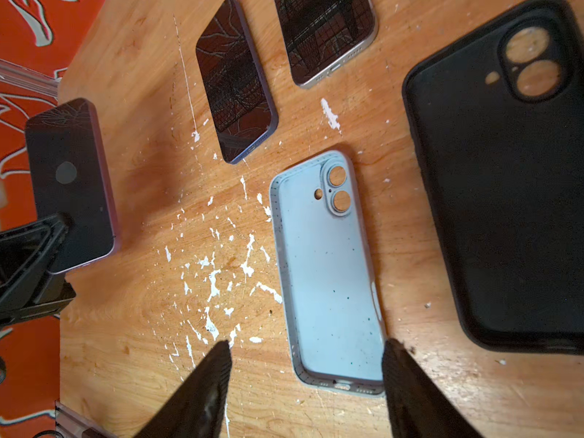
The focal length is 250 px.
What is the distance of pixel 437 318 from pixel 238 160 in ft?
0.660

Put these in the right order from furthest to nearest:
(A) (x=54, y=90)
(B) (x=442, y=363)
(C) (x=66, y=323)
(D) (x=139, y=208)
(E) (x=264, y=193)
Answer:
(A) (x=54, y=90), (C) (x=66, y=323), (D) (x=139, y=208), (E) (x=264, y=193), (B) (x=442, y=363)

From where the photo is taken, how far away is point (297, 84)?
0.636 ft

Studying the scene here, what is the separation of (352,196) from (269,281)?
0.341ft

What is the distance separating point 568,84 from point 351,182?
11.1 cm

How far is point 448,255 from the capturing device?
0.130m

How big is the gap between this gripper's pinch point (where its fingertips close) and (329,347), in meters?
0.094

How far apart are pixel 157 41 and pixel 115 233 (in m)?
0.278

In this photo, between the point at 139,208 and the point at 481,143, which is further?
the point at 139,208

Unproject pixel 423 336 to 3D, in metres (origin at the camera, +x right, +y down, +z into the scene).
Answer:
(0.078, 0.065, 0.142)

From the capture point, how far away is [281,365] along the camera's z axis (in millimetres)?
206

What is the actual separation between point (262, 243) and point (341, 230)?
3.15 inches

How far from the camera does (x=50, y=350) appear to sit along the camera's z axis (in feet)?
2.000

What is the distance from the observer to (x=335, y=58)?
0.173 m

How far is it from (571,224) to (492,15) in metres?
0.109

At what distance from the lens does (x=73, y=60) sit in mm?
601

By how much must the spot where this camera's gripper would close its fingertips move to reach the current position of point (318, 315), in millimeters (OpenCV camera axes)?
(15, 19, 88)

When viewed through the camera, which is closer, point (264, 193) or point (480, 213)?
point (480, 213)

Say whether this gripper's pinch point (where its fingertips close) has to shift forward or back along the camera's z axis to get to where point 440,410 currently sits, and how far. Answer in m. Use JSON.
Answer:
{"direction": "back", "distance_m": 0.035}

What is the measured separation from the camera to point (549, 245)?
0.347 feet

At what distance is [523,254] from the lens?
111 mm

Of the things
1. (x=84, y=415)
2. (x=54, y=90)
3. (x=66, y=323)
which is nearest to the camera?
(x=84, y=415)

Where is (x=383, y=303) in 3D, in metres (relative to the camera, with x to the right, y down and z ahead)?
(0.060, 0.051, 0.157)

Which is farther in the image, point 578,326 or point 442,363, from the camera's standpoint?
point 442,363

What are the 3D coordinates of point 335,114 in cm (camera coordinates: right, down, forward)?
(3.3, -7.4, 18.0)

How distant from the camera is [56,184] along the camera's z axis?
0.244 m

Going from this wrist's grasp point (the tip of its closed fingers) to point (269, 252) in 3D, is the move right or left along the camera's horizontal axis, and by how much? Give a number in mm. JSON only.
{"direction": "left", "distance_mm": 25}
